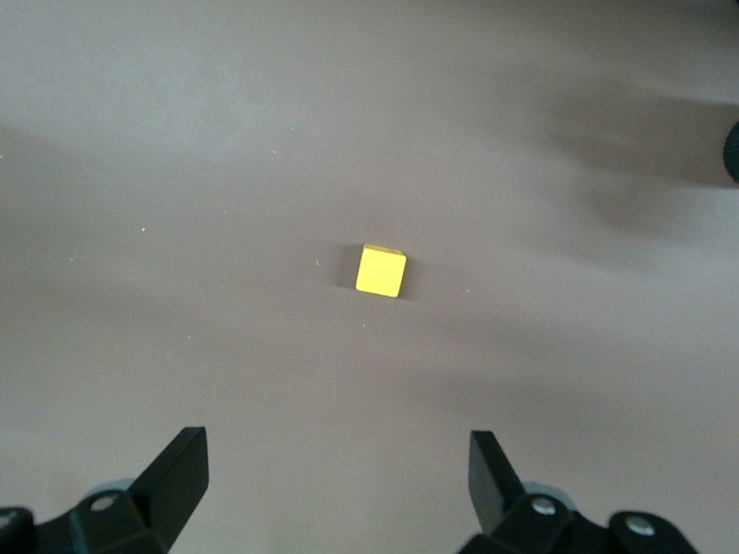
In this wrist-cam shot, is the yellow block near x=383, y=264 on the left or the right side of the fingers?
Right for the yellow block near x=383, y=264.

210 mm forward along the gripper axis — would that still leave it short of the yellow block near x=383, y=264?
yep

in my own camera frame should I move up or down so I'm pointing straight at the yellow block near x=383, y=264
In the picture, up.

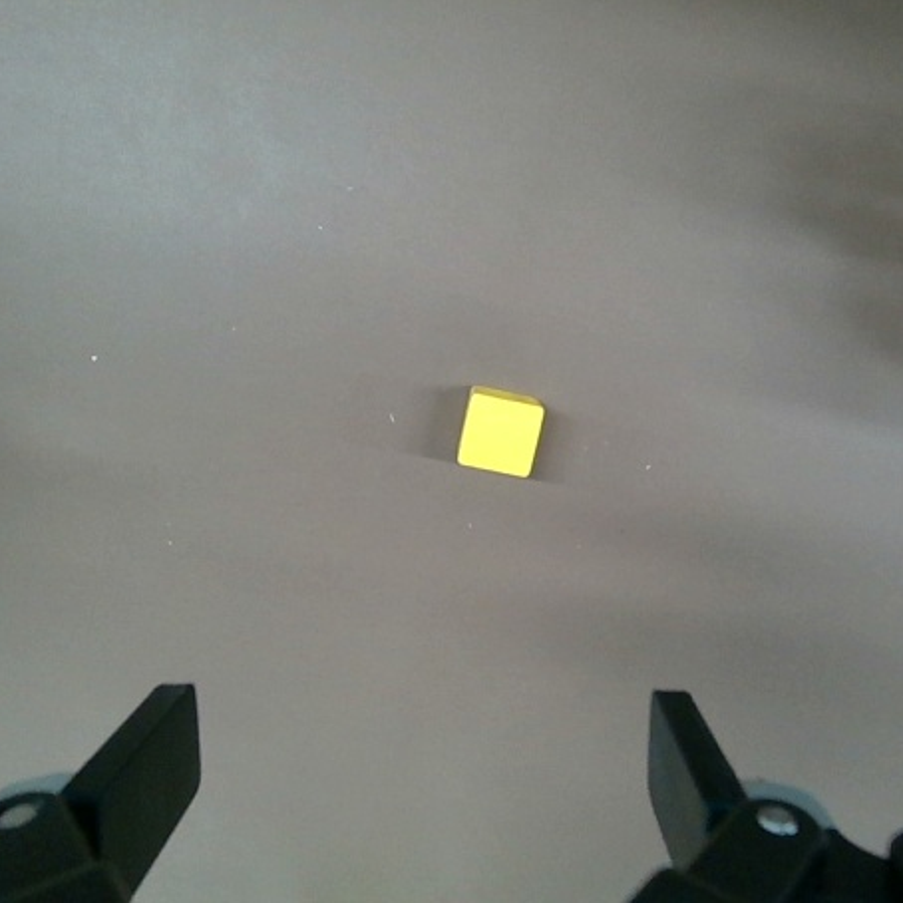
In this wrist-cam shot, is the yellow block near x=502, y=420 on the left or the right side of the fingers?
Right for the yellow block near x=502, y=420.

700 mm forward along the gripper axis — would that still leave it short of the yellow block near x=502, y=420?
nope

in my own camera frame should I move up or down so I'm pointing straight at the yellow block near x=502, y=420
In the picture, up.

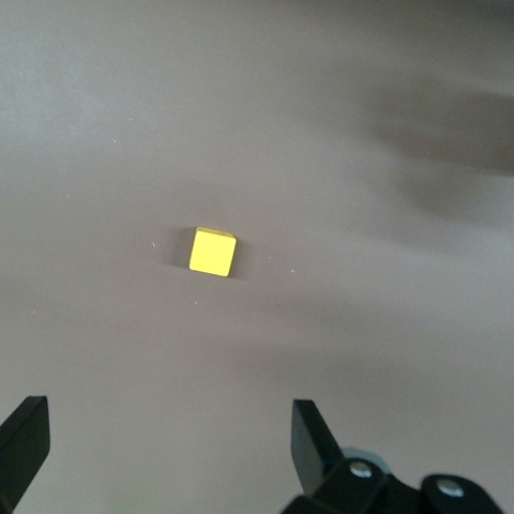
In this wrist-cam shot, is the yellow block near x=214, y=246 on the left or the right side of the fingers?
Right for the yellow block near x=214, y=246.

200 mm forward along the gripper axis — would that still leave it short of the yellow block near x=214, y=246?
yep

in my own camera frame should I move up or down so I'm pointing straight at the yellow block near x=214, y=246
In the picture, up.

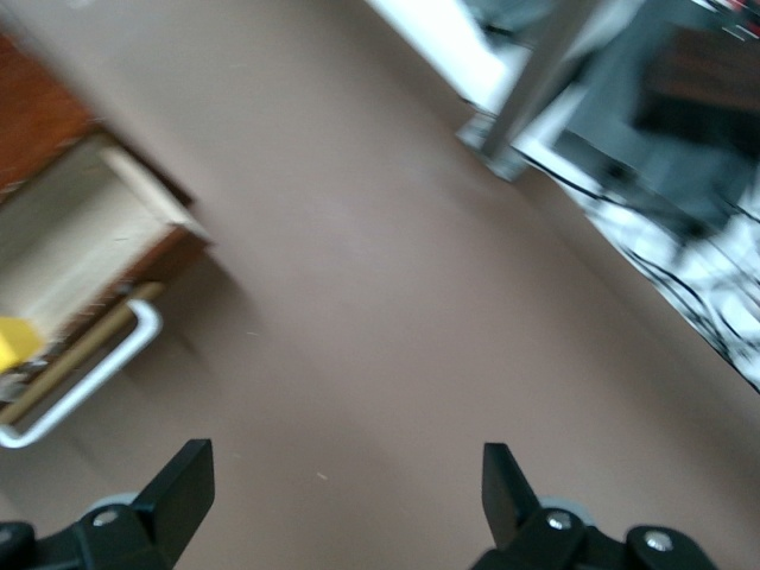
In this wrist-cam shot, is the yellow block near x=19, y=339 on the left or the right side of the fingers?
Left for the yellow block near x=19, y=339.

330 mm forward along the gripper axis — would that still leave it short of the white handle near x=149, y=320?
nope

